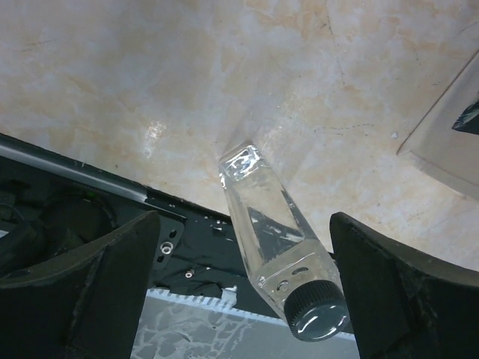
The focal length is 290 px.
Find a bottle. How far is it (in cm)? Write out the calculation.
Position in the image: (292, 271)
Edge pixels: (245, 267), (308, 225)
Apparent size = √((308 − 245)² + (267 − 225)²) = 76 px
True size ≈ 4.6 cm
Distance = focal length × true size ÷ apparent size = 290 × 4.6 ÷ 76 = 17.6 cm
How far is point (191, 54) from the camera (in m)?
0.250
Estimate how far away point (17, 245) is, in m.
0.186
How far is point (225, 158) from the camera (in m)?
0.299
